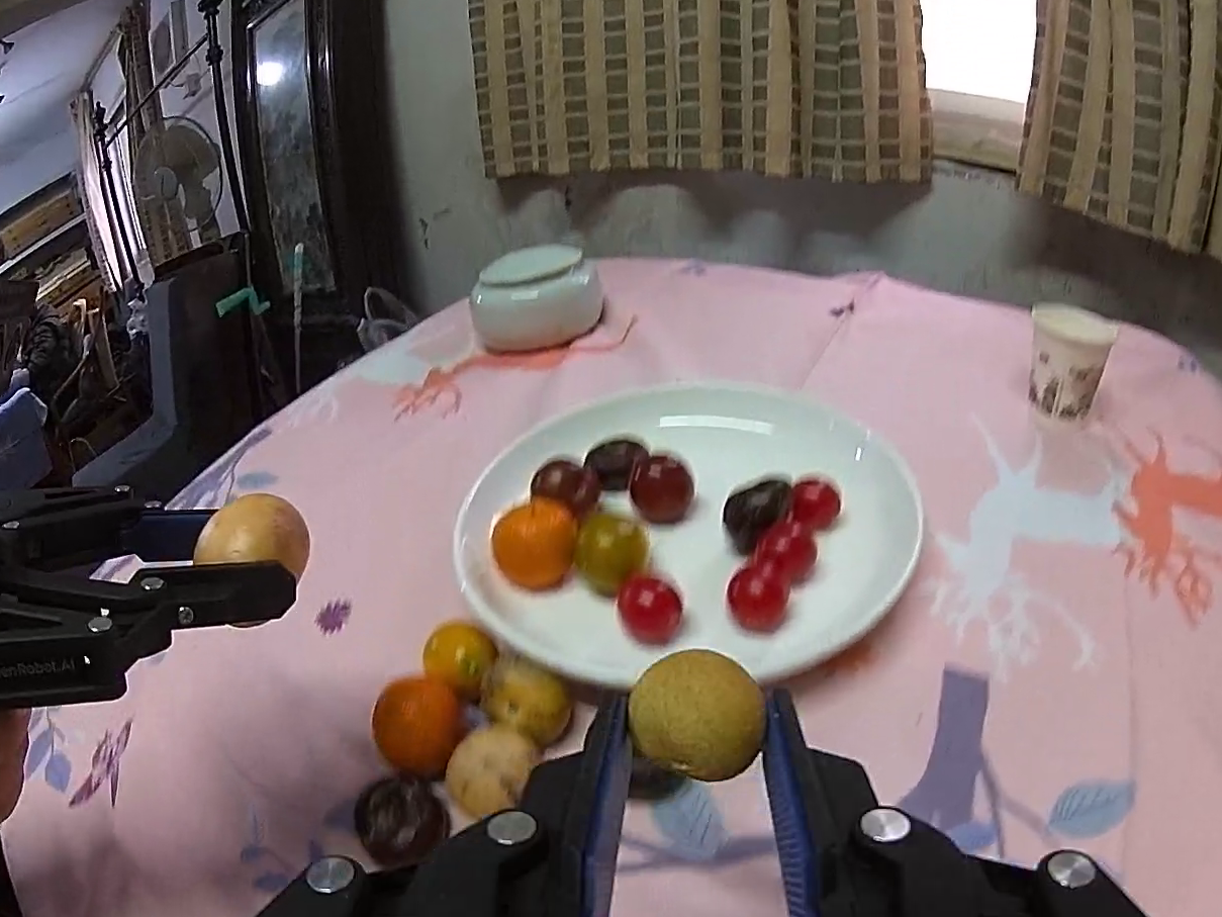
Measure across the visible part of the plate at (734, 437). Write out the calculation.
True size ≈ 25.0 cm
Edge pixels: (454, 543), (922, 526)
Size in the image = √((922 − 454)² + (543 − 526)²) = 468 px
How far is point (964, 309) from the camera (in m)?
0.591
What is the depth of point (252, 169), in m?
1.180
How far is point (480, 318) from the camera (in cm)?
56.8
